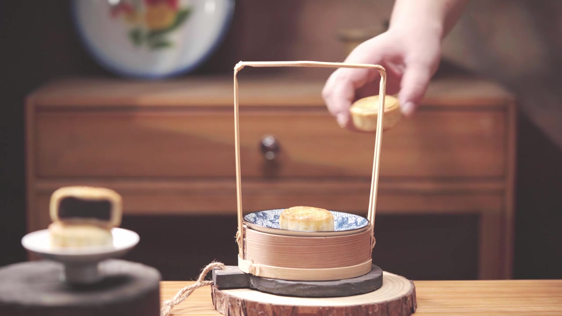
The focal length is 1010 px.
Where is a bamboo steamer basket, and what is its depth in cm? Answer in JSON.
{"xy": [306, 247], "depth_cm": 92.3}
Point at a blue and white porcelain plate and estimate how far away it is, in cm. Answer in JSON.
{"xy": [273, 223], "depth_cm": 101.7}
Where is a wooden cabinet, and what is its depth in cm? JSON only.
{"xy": [305, 166], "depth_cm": 150.9}
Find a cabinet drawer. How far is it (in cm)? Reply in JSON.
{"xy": [290, 132], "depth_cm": 149.8}
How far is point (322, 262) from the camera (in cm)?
92.8
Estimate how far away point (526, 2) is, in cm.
180.0
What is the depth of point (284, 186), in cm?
150.8
